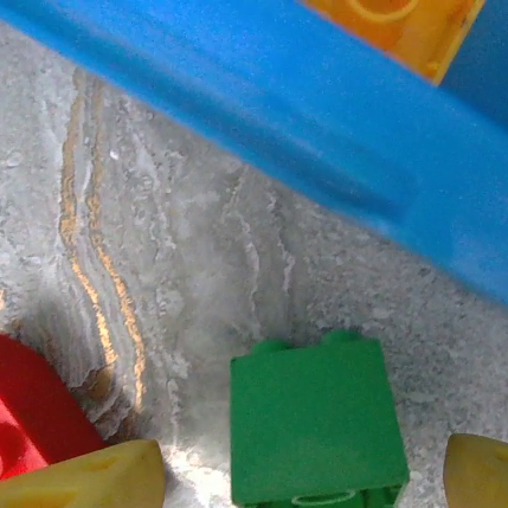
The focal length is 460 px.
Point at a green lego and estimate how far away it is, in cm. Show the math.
Position in the image: (315, 432)
Endpoints: (231, 438), (395, 417)
Apparent size = sqrt((395 - 231)^2 + (438 - 417)^2) = 165 px
Real size: about 3.1 cm
Depth = focal length * real size / apparent size = 460 * 3.1 / 165 = 8.6 cm
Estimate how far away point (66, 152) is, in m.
0.100
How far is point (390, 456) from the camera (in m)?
0.082
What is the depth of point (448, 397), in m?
0.110
